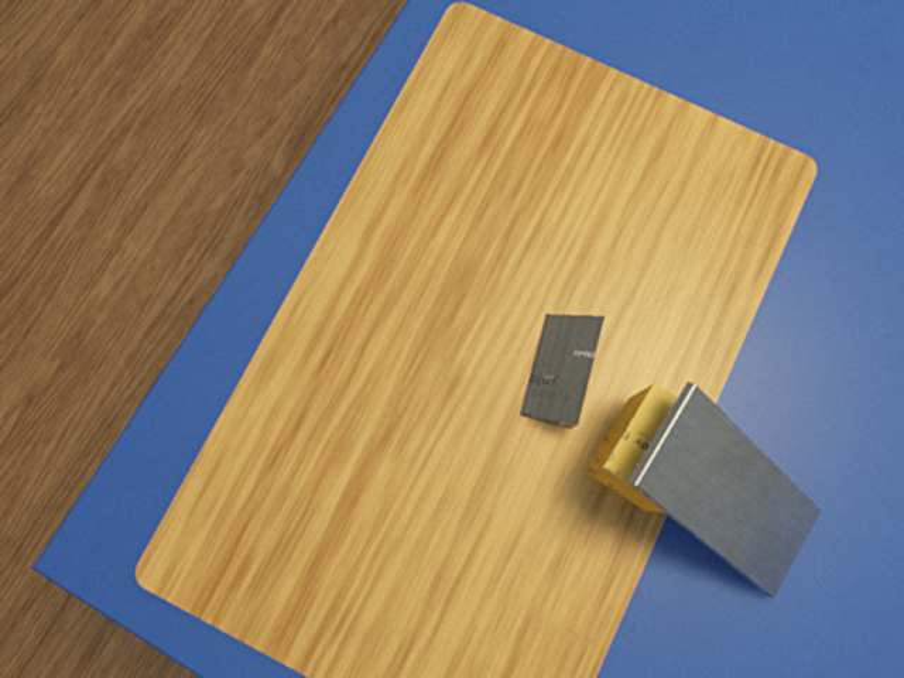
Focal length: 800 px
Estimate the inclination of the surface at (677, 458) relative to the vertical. 52°
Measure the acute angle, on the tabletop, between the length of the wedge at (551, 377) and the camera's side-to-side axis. 75°
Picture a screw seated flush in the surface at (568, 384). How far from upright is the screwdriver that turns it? 44°
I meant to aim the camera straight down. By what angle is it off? 11°
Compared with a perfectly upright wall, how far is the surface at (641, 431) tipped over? 90°
